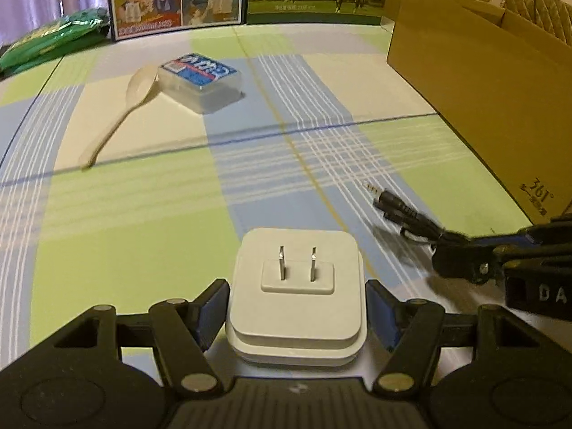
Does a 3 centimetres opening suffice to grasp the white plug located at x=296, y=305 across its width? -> No
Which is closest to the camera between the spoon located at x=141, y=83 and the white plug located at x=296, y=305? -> The white plug
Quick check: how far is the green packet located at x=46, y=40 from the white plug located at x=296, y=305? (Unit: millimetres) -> 544 millimetres
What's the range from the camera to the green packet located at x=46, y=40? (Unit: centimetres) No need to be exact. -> 37 centimetres
